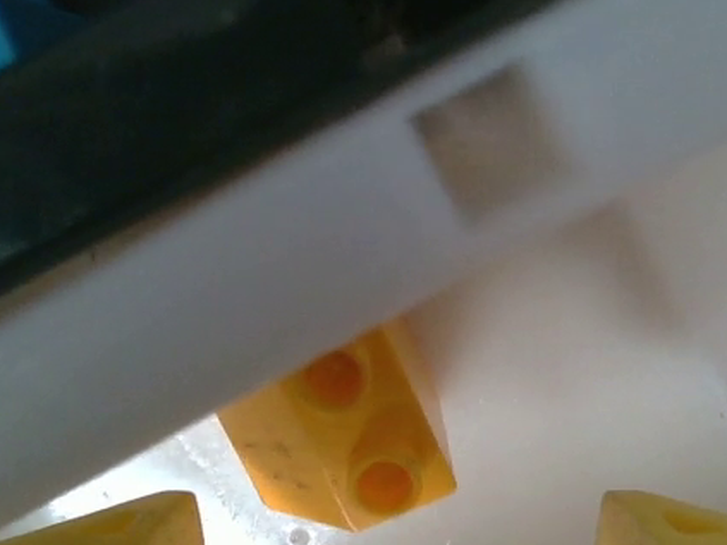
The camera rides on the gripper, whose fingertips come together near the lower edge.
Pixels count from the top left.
Viewed through the wrist-mounted camera, the yellow brick at (x=337, y=442) is displaced vertically from the gripper's boresight by 0.9 centimeters up.
The approach depth from the fingertips to the yellow brick at (x=337, y=442) is about 0.6 centimeters.
The side offset from the fingertips to the yellow brick at (x=337, y=442) works out to 0.9 centimeters left.
